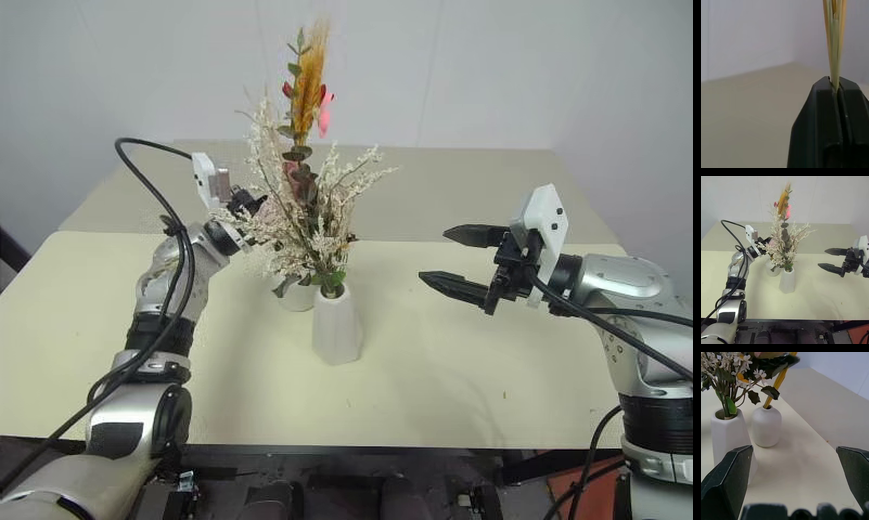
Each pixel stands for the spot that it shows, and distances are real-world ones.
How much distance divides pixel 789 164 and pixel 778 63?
2.480 ft

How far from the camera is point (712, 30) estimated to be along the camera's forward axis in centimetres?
57.1

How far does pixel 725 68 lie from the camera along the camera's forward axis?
2.109ft

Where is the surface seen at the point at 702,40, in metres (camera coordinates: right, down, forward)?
(-0.209, -0.113, 0.561)

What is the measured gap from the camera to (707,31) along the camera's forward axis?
0.56 m

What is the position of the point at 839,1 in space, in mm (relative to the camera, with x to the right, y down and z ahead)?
(22, -33, 81)

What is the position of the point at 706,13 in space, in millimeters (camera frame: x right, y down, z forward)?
(-197, -179, 543)

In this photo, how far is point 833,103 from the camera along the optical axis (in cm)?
7.1

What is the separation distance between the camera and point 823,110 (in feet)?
0.22

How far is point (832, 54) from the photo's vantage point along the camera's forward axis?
79mm

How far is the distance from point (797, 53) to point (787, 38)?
0.300 ft

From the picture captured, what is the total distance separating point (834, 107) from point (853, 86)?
0.54 inches

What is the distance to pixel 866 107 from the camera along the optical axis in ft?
0.22

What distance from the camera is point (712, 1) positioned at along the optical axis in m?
0.55

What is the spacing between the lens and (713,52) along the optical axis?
59.4cm
